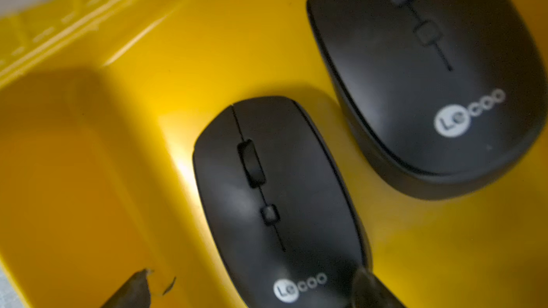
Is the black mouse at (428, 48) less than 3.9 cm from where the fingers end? No.
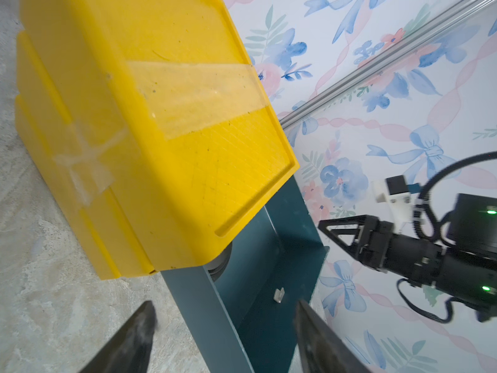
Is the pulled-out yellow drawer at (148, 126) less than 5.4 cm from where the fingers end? No.
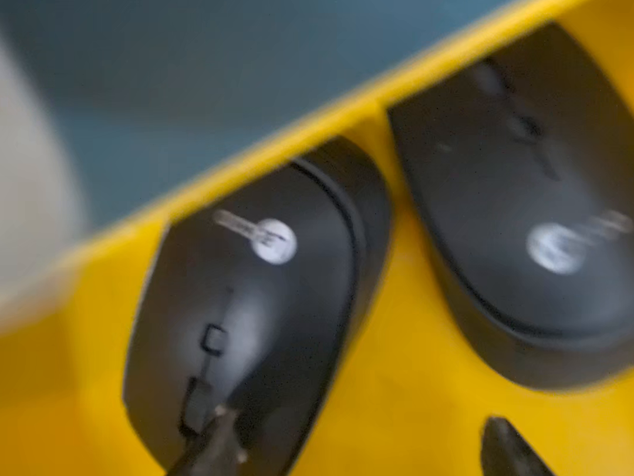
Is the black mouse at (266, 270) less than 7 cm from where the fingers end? Yes.
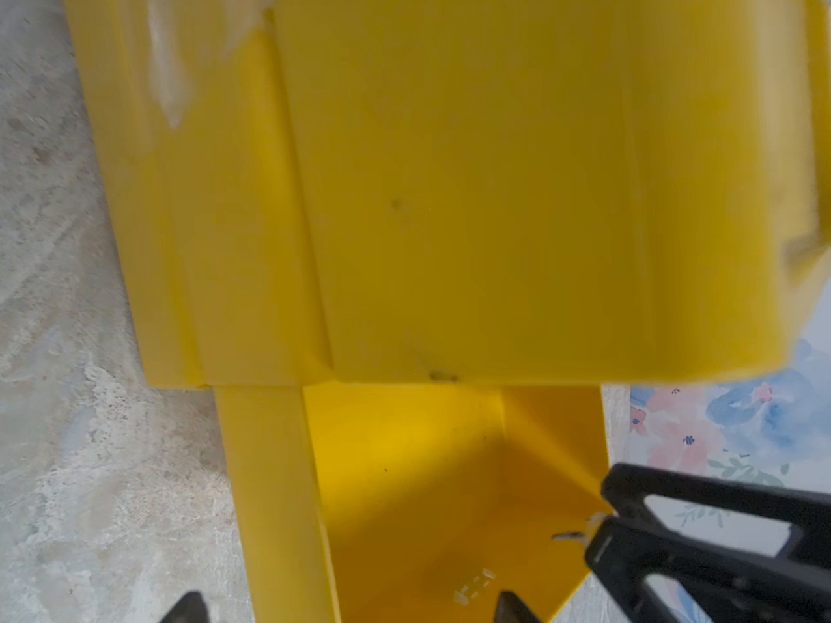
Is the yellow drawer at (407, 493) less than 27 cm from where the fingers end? Yes.
